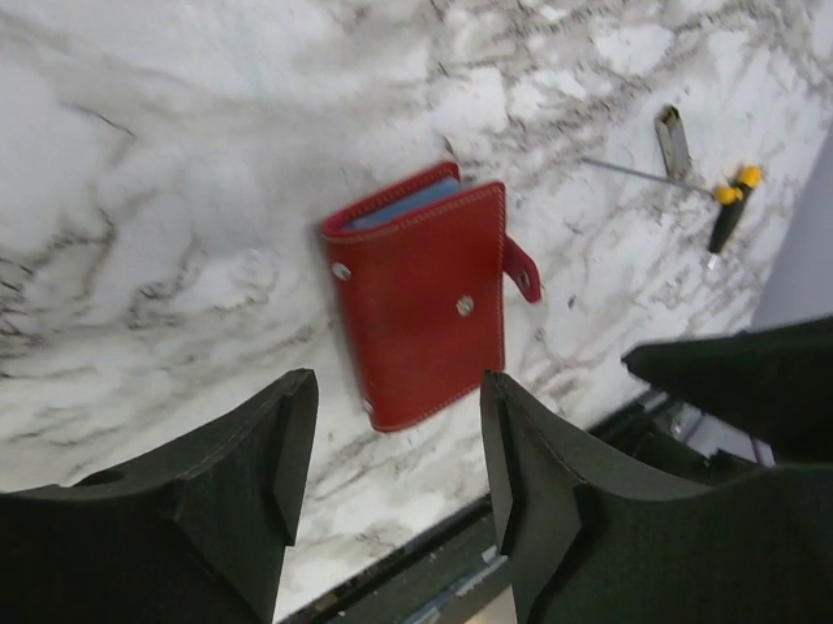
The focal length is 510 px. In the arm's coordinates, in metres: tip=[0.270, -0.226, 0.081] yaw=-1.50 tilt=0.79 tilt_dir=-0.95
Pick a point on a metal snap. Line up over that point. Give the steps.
Metal snap: pixel (340, 269)
Going straight down, the gripper lands at: (286, 303)
Gap right in the picture ≈ 0.016 m
Gap up in the picture ≈ 0.014 m
Picture right, in the arm's axes = (cos(yaw), sin(yaw)) = (cos(-1.50), sin(-1.50)) = (0.071, -0.997)
Picture up, in the arm's axes = (-sin(yaw), cos(yaw)) = (0.997, 0.071)
Move = gap right · picture right + gap up · picture up = 0.016 · (0.071, -0.997) + 0.014 · (0.997, 0.071) = (0.015, -0.015) m
Target = tip + move = (0.270, -0.226) + (0.015, -0.015) = (0.285, -0.241) m
Distance to move = √(0.015² + (-0.015)²) = 0.021 m
Lined up to begin with (within 0.02 m)? 0.021 ≥ 0.02, so no
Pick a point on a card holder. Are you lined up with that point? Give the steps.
Card holder: pixel (418, 269)
Going straight down, the gripper lands at: (286, 303)
Gap right in the picture ≈ 0.047 m
Gap up in the picture ≈ 0.009 m
Picture right, in the arm's axes = (cos(yaw), sin(yaw)) = (cos(-1.50), sin(-1.50)) = (0.071, -0.997)
Picture up, in the arm's axes = (-sin(yaw), cos(yaw)) = (0.997, 0.071)
Move = gap right · picture right + gap up · picture up = 0.047 · (0.071, -0.997) + 0.009 · (0.997, 0.071) = (0.012, -0.046) m
Target = tip + move = (0.270, -0.226) + (0.012, -0.046) = (0.282, -0.272) m
Distance to move = √(0.012² + (-0.046)²) = 0.048 m
Lined up (within 0.02 m)? 0.048 ≥ 0.02, so no
